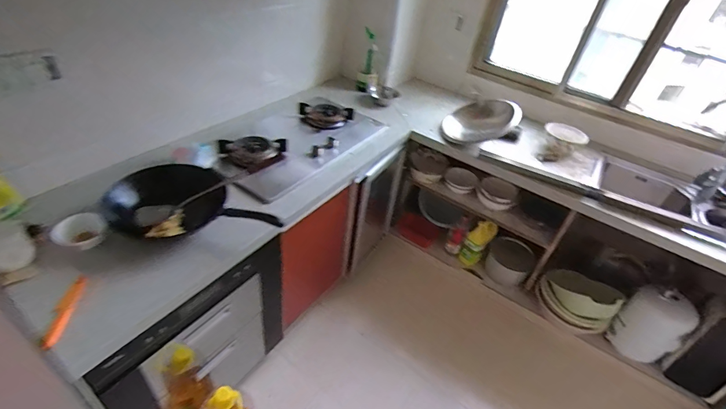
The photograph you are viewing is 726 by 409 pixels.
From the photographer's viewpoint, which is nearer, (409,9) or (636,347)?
(636,347)

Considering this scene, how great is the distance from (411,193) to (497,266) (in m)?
0.627

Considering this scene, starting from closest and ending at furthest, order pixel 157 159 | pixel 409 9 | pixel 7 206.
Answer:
pixel 7 206 → pixel 157 159 → pixel 409 9

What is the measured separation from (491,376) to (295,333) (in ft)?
2.982

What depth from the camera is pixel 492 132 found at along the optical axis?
5.031 feet

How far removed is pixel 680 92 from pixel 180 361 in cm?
234.3

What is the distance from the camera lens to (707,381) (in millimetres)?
1413

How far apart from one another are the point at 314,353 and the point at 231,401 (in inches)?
19.48

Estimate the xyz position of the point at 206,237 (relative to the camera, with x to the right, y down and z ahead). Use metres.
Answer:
(-0.424, 0.089, 1.007)

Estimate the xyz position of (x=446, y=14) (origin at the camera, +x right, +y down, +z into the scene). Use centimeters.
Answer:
(45.1, -103.3, 201.9)

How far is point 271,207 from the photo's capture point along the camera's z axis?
1162mm

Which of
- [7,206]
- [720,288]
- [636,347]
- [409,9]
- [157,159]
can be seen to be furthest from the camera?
[409,9]

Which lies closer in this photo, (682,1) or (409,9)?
(682,1)

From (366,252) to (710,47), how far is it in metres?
1.794

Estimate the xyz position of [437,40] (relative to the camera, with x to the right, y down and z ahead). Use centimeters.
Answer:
(42.3, -92.3, 209.7)

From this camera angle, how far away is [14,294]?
2.828 ft

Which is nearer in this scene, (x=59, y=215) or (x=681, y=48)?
(x=59, y=215)

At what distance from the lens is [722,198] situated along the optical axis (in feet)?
4.979

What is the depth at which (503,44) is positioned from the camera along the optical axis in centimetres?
185.6

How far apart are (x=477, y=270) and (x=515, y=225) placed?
0.303m

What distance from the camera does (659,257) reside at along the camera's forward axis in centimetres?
151.3

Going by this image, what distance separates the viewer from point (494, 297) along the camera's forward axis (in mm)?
1825

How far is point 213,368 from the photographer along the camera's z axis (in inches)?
47.80
